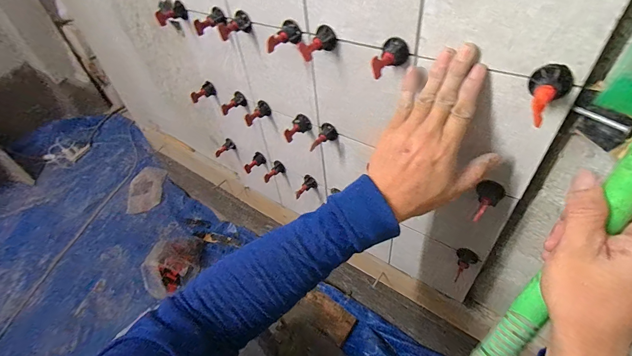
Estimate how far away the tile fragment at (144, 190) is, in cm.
136.0
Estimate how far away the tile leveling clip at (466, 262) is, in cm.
48.7
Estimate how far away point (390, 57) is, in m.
0.324
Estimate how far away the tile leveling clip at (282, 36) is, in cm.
40.8
